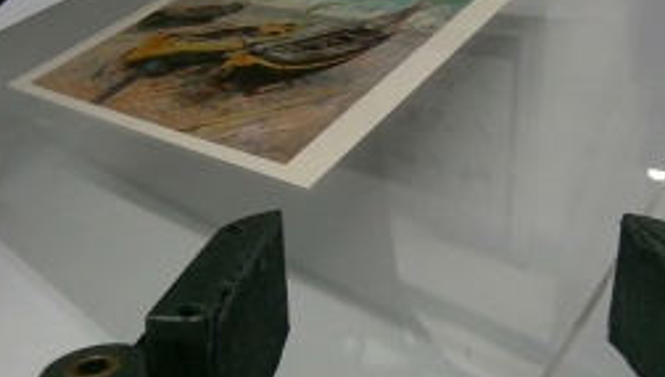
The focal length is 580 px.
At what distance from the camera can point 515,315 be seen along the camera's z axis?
0.497 feet

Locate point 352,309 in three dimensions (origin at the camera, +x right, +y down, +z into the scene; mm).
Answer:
(7, 38, 177)

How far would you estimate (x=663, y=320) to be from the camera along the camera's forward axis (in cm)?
7.9

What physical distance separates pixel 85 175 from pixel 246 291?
0.797ft

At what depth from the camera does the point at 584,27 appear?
20.7 centimetres

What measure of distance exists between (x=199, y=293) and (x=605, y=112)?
0.504 ft

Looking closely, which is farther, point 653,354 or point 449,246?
point 449,246

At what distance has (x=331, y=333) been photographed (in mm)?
176

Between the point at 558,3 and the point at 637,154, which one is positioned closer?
the point at 637,154

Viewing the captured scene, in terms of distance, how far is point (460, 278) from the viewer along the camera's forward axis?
16.7cm

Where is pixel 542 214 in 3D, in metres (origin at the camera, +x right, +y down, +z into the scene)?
(0.064, 0.008, 0.168)

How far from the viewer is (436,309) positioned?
164 mm

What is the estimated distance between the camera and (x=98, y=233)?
0.863 feet

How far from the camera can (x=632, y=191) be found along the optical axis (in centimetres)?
15.8

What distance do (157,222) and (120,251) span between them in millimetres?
19

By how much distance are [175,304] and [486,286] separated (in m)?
0.109

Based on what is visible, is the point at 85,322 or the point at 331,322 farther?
the point at 85,322
